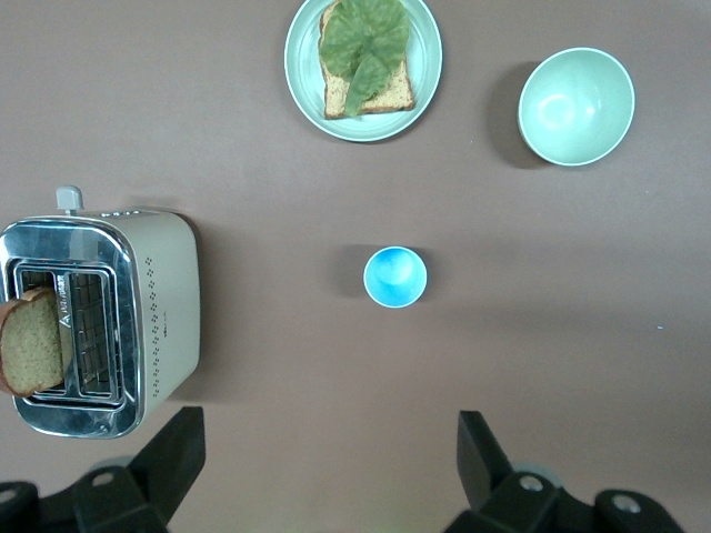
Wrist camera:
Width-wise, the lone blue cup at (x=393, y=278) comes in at 3 in.
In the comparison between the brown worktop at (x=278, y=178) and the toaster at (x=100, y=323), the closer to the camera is the toaster.
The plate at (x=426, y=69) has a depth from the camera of 22 in.
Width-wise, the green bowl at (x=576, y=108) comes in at 5 in.
